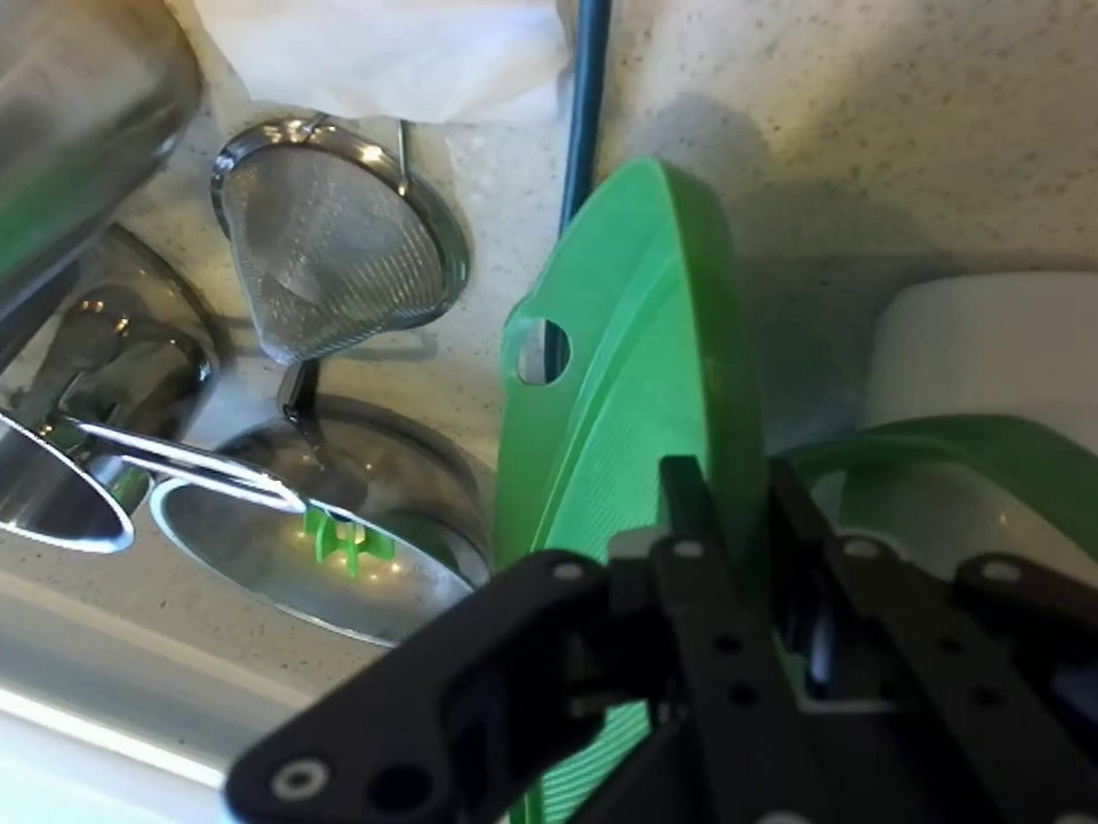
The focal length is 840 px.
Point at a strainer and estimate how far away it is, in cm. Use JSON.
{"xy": [341, 227], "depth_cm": 28.6}
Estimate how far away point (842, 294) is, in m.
0.281
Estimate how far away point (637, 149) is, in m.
0.257
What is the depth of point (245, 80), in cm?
26.5
